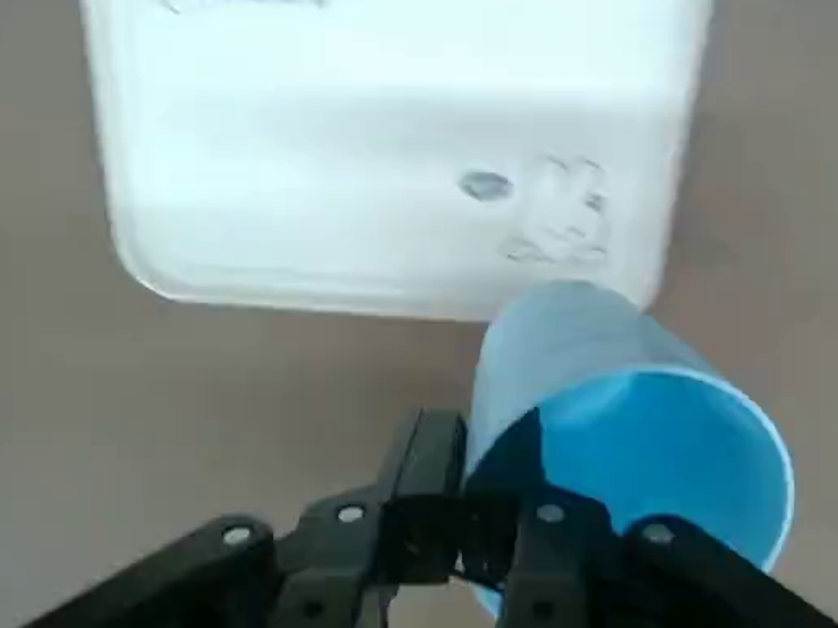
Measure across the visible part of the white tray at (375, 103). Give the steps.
Actual size ~ 31.8 cm
Opposite edges: (93, 76), (686, 140)
Apparent size = sqrt((686 - 93)**2 + (140 - 76)**2) = 596 px
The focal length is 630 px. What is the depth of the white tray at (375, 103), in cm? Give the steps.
Distance = focal length * actual size / apparent size = 630 * 31.8 / 596 = 33.6 cm
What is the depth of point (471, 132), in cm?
34.4
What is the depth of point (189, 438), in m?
0.405
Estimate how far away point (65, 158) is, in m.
0.341
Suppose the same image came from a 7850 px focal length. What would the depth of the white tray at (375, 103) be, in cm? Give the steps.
Distance = focal length * actual size / apparent size = 7850 * 31.8 / 596 = 418.8 cm
